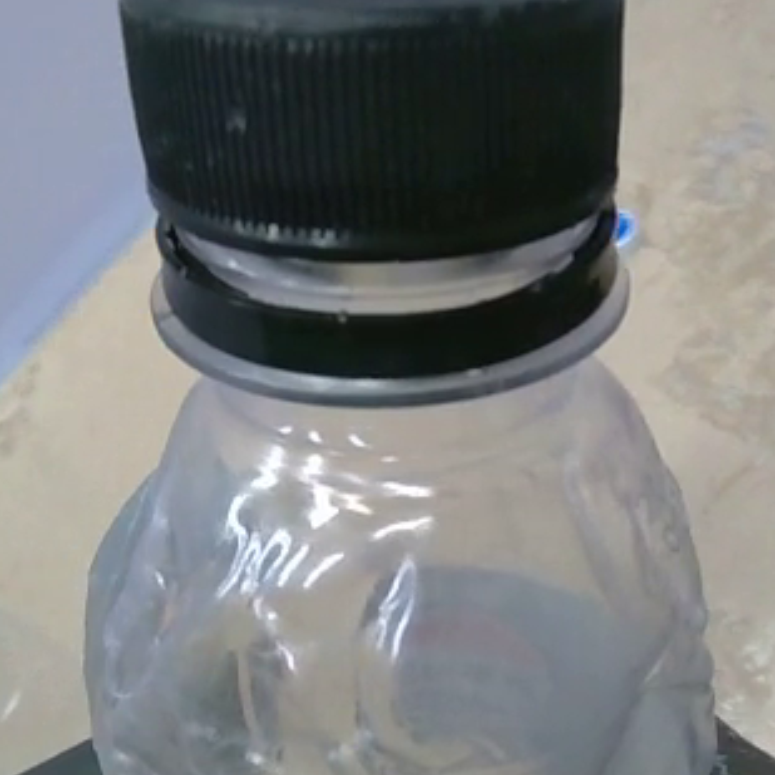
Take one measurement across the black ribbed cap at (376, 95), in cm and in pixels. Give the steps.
Real span ≈ 2.9 cm
Endpoints: (134, 95), (620, 95)
Apparent span = 620 - 134 = 486 px
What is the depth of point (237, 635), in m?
0.065
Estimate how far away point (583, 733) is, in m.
0.068
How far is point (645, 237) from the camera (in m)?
0.542
